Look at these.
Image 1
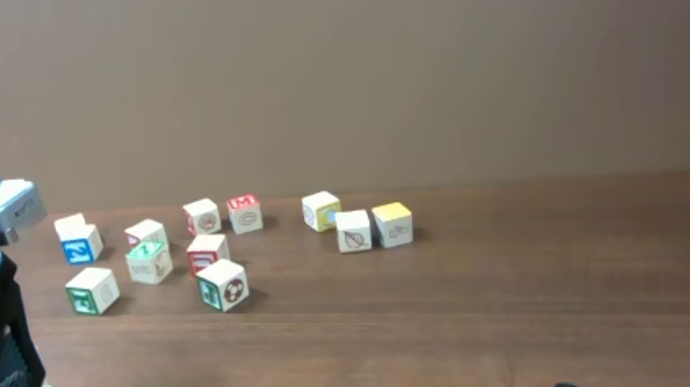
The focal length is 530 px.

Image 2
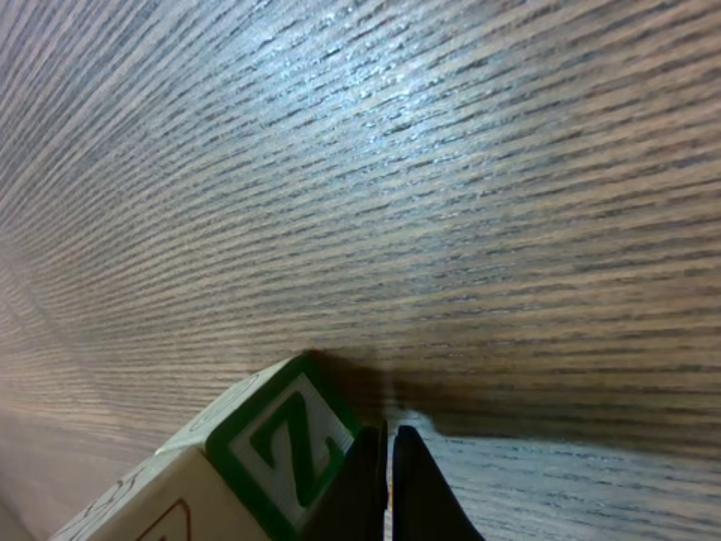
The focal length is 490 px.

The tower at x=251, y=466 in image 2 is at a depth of 3.4 inches.
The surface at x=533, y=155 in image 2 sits 2.5 inches from the camera.
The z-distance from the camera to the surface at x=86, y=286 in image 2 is 6.6 inches.
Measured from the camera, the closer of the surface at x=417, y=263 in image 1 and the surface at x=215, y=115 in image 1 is the surface at x=417, y=263 in image 1.
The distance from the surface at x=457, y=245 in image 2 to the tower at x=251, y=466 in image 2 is 2.0 inches.
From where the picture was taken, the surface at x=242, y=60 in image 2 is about 3.3 inches away.
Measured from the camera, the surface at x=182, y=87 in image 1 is 23.4 inches away.
